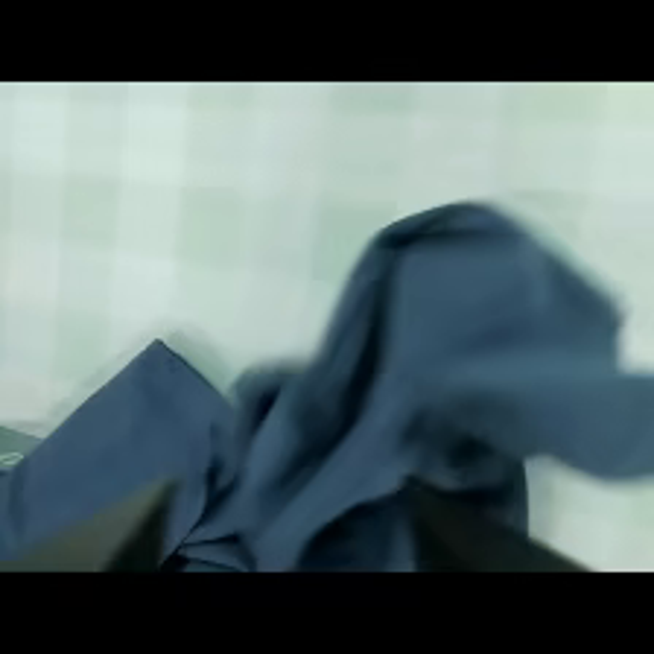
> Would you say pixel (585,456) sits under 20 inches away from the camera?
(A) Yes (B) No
A
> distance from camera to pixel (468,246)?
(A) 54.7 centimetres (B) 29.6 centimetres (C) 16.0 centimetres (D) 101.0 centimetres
B
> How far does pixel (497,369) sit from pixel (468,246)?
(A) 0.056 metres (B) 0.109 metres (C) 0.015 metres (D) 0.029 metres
A
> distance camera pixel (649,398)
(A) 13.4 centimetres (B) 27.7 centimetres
B
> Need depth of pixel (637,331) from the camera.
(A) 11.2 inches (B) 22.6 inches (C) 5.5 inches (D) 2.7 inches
A
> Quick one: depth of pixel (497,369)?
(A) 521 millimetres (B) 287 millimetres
B
